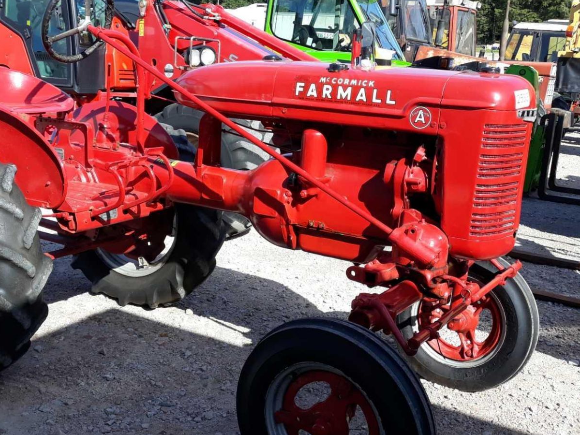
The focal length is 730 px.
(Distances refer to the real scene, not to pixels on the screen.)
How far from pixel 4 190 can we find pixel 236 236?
99.8 inches

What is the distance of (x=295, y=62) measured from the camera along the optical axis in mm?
3164

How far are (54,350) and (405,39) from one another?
11.0m

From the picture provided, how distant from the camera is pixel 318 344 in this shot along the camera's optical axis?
2.44 m

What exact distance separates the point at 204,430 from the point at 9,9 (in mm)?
3989

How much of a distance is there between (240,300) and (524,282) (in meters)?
1.82

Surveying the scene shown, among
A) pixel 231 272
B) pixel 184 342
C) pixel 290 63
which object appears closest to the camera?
pixel 290 63

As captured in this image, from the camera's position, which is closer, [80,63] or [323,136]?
[323,136]

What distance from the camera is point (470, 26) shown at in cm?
1626

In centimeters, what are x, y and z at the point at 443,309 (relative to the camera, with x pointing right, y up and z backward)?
(61, -37, -295)

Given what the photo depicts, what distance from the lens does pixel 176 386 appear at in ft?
11.2

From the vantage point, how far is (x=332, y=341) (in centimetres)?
241

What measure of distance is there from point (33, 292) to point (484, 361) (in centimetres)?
210

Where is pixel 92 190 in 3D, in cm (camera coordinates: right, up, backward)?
(-97, 13, -354)

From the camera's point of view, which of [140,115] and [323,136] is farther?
[140,115]

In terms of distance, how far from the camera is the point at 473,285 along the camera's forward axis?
3007 mm

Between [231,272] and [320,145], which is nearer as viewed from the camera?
[320,145]

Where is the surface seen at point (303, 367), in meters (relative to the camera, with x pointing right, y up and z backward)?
(0.05, -0.52, -2.53)

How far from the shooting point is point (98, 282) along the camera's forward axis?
14.0 feet

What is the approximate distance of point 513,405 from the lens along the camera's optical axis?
3.52 meters

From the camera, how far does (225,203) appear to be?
131 inches

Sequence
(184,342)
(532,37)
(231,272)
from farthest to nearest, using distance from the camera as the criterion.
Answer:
(532,37) > (231,272) > (184,342)

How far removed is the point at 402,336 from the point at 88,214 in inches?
61.1
